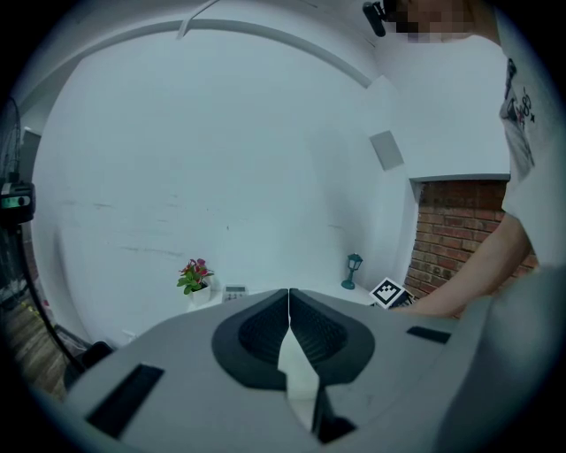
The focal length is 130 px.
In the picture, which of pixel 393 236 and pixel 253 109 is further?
pixel 393 236

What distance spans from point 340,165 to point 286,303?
676mm

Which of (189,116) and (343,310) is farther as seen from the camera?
(189,116)

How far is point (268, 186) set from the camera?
0.499 meters

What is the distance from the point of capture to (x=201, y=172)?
0.411 m

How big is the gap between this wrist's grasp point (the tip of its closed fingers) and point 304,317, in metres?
0.030

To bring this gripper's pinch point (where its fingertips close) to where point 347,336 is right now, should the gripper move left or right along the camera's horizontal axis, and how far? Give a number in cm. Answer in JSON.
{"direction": "right", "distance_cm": 2.1}

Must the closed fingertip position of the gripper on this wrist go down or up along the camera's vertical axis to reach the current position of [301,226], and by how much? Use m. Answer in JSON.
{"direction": "up", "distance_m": 0.046}

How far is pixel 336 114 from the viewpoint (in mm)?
570

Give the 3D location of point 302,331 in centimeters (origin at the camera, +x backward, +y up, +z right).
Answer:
(-8.3, -7.9, 1.3)

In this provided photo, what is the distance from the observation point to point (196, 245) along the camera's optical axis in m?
0.430

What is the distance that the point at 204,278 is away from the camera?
0.452 m

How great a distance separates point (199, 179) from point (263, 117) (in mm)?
354

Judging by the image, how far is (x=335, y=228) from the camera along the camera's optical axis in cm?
62.7

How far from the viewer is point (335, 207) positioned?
61.5cm

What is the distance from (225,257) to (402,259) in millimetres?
982

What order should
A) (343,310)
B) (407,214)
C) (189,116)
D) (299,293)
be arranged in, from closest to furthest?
(343,310), (299,293), (189,116), (407,214)

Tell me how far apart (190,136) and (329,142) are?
1.963 ft

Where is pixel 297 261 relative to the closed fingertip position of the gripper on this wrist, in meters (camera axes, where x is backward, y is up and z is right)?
(-0.463, -0.106, 0.046)

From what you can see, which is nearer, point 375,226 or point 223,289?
point 223,289

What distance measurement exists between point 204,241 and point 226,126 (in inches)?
17.40

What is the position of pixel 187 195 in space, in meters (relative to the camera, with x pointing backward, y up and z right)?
(-0.402, 0.106, -0.346)

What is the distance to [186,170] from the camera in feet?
1.280

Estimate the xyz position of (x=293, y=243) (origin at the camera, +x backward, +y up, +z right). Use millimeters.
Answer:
(-557, -79, 33)

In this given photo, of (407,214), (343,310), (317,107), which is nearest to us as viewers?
(343,310)

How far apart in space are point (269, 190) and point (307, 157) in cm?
22.7

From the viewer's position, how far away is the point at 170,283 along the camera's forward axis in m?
0.400
